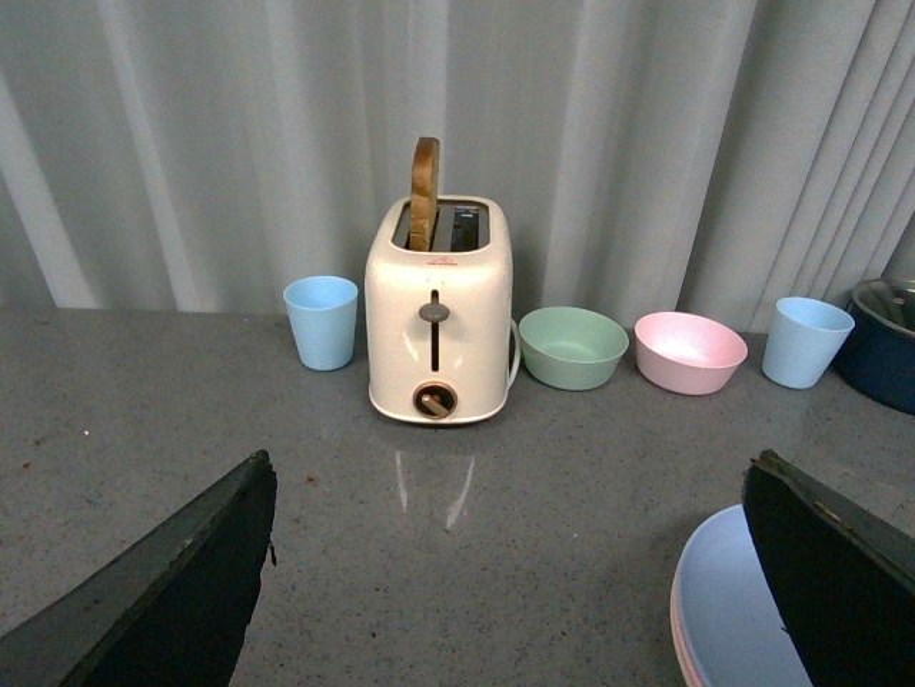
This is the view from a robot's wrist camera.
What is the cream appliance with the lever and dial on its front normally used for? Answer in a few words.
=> Toasting bread
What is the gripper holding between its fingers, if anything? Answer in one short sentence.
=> The gripper is not holding anything between its fingers.
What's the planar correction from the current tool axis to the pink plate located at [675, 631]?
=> 121 millimetres to the right, 242 millimetres down.
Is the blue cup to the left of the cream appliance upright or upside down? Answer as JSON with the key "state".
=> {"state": "upright"}
